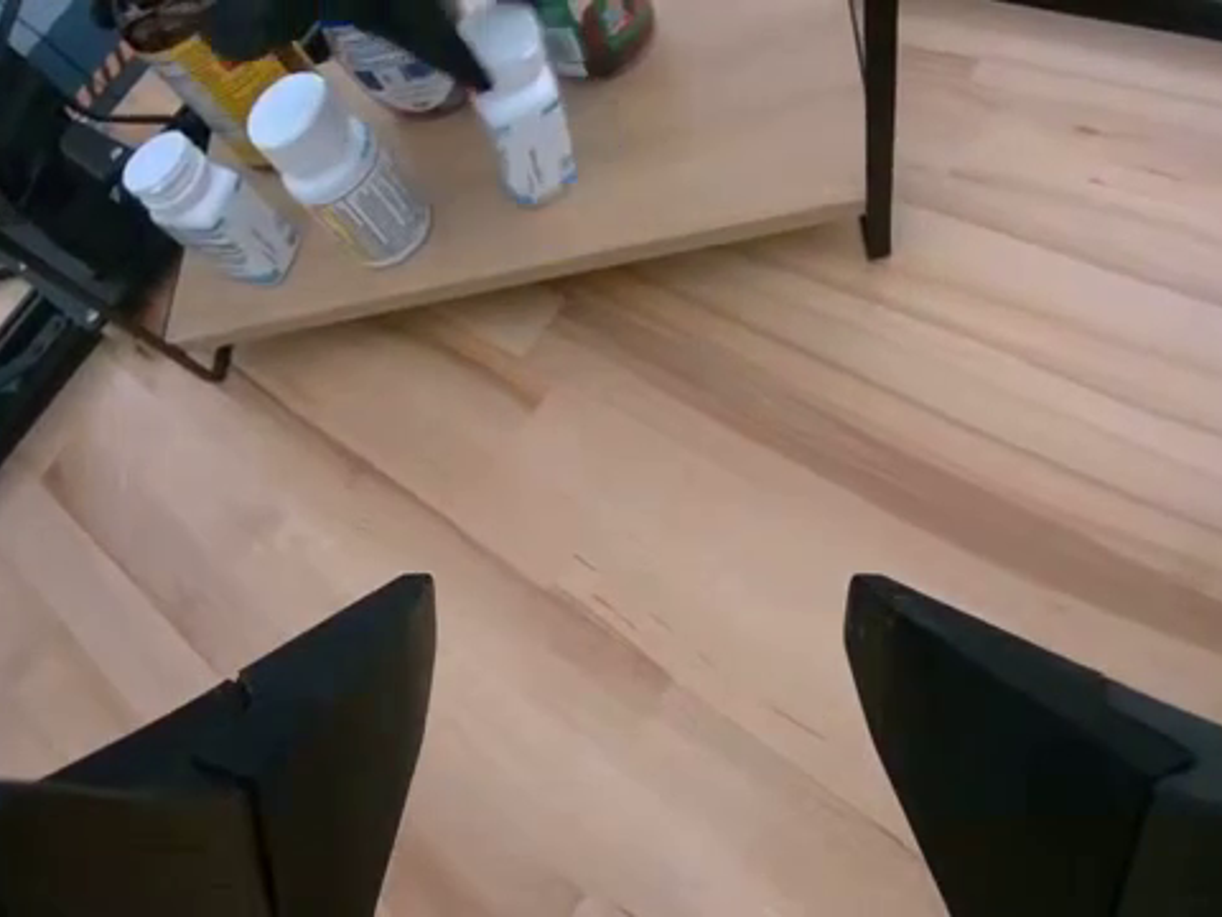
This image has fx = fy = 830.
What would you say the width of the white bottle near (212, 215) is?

45 millimeters

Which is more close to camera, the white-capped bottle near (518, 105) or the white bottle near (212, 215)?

the white-capped bottle

